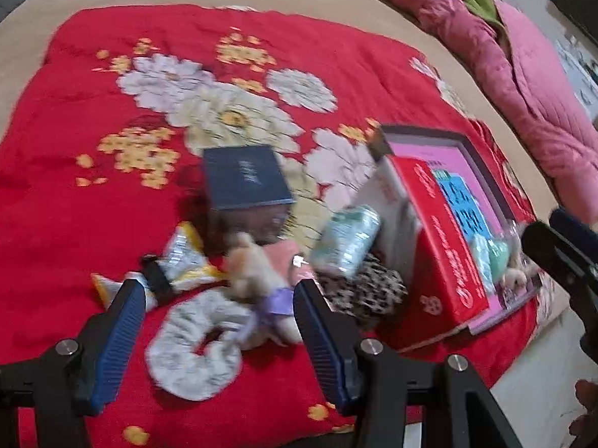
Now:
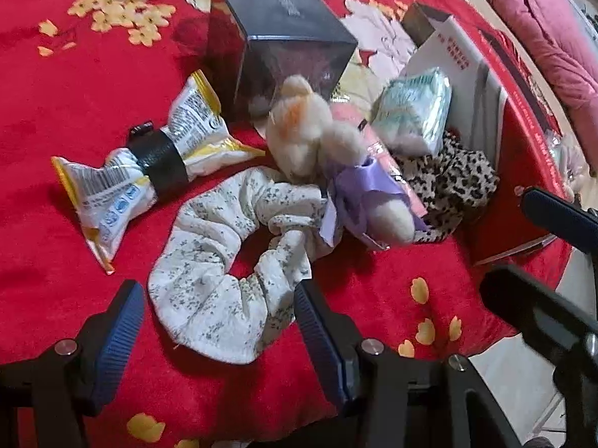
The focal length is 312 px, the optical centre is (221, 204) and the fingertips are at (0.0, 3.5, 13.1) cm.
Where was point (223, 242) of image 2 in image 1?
[192, 333]
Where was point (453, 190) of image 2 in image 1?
[365, 302]
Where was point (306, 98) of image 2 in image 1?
[246, 249]
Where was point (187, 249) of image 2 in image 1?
[169, 335]
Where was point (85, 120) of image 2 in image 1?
[111, 245]
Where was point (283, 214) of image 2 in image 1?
[226, 321]
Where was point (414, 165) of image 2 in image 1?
[335, 284]
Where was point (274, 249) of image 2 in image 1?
[217, 341]
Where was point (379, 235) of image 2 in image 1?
[283, 339]
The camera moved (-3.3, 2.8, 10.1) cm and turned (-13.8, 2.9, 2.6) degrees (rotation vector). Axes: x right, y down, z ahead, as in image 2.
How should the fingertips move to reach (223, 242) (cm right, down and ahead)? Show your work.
Match in image 1: (192, 333)
Lens distortion: small
Corrected for the turn = (192, 333) rotated by (13.8, -2.9, -2.6) degrees = (182, 253)
Parallax in x = 182 − 223 = -41 px
Pixels from centre = 182 − 221 = -39 px
Depth = (focal length × move right − pixels from centre × move ahead) ÷ parallax = (312 × (-3.3) − (-39) × 10.1) ÷ (-41) = (-1029.6 − (-393.9)) ÷ (-41) = -635.7 ÷ (-41) = 15.5 cm
Right of the camera = (x − centre x) × depth ÷ focal length = (223 − 221) × 15.5 ÷ 312 = 0.1 cm
Down from the camera = (y − centre y) × depth ÷ focal length = (242 − 204) × 15.5 ÷ 312 = 1.9 cm
Offset = (right, down, depth) − fingertips = (0.1, 1.9, 15.5) − (0.0, 3.5, 13.1) = (0.1, -1.6, 2.4) cm
If I closed now, would that point be between the fingertips? no
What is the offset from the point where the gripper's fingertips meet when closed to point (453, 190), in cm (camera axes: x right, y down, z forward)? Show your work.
Match in image 1: (365, 302)
Lens distortion: too large to triangulate
Depth by eye ≈ 15.9 cm
Right of the camera ≈ 14.9 cm
Down from the camera ≈ -0.9 cm
Offset = (right, down, depth) − fingertips = (14.9, -0.9, 15.9) − (0.0, 3.5, 13.1) = (14.9, -4.4, 2.8) cm
If I closed now, would that point be between the fingertips? no
